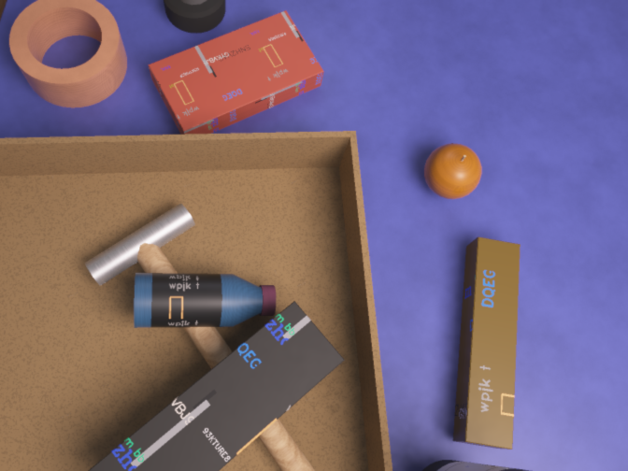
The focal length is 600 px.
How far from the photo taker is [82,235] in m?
0.609

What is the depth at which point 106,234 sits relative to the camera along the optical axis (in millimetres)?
612

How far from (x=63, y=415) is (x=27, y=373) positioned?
0.174ft

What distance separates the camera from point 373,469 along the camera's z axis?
54.9 cm

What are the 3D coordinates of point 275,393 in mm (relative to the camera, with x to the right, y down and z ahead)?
(-33, 134, 510)

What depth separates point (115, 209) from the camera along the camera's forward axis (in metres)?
0.621

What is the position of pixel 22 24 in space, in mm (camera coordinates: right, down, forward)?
(-305, -221, 625)

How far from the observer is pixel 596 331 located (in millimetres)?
642

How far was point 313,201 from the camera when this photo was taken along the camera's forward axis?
0.648 meters

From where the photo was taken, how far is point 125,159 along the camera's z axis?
0.604 metres

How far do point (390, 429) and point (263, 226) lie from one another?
23.9cm

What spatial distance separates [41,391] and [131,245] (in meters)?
0.158

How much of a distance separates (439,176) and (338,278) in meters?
0.149

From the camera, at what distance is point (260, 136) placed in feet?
1.921

